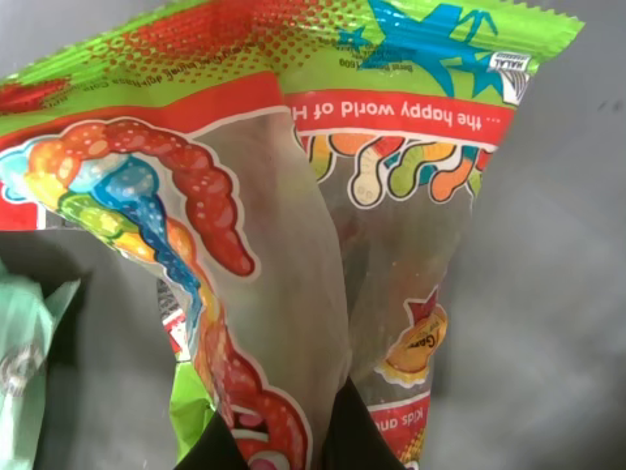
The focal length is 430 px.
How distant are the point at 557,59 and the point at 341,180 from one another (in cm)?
6.4

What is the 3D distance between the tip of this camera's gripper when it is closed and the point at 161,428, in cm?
7.1

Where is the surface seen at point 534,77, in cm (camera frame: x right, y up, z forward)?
(5.8, 4.2, 11.6)

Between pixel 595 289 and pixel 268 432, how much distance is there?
0.338ft

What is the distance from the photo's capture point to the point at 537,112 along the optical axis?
11.7cm

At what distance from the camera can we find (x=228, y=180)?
0.095 meters

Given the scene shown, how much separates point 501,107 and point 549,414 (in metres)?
0.091

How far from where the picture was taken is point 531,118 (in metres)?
0.117

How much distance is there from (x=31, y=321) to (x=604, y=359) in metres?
0.164

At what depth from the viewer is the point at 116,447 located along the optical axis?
0.469ft

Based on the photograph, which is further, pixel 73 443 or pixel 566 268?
pixel 73 443

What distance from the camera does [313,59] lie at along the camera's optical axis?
0.114 meters

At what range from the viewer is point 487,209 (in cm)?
12.3

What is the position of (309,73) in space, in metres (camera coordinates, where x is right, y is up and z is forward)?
(-0.001, 0.043, 0.114)

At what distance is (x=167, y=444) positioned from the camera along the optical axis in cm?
14.1

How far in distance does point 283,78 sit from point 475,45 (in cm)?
5.2

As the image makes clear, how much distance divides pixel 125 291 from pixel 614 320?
0.145 meters

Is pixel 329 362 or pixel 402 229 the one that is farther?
pixel 402 229

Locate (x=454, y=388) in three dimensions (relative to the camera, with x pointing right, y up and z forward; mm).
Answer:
(43, -47, 133)

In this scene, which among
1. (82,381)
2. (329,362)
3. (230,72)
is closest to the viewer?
(329,362)

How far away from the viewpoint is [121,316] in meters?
0.134

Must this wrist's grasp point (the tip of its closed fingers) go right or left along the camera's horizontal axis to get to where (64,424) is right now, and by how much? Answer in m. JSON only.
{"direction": "left", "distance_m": 0.080}

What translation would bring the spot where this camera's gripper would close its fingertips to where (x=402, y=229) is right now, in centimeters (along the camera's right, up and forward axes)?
(3.2, 3.6, 2.5)

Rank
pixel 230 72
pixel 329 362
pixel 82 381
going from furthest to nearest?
pixel 82 381 → pixel 230 72 → pixel 329 362

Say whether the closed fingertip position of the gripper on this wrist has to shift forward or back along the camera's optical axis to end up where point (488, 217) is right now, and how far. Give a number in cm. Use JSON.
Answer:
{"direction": "forward", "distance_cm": 2.8}

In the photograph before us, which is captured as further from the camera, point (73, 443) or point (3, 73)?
point (73, 443)

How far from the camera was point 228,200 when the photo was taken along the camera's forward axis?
0.093 meters
